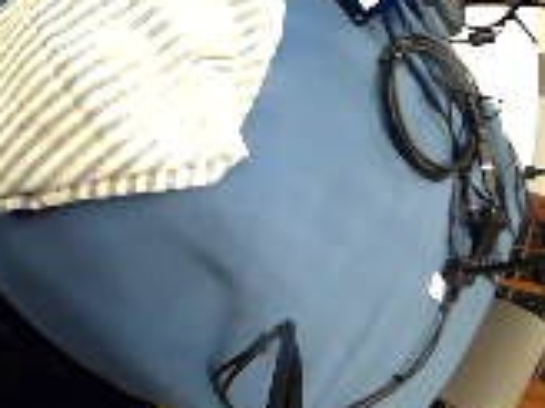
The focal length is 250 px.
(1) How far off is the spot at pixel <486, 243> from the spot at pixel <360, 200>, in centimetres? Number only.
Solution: 22.8
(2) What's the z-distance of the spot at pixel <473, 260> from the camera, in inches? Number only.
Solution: 9.9
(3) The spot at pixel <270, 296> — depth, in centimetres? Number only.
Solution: 17.4
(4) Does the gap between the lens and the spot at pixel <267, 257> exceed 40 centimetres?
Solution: No.
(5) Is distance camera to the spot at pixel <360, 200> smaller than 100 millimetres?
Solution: No.
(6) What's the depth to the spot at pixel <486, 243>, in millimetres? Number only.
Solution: 266
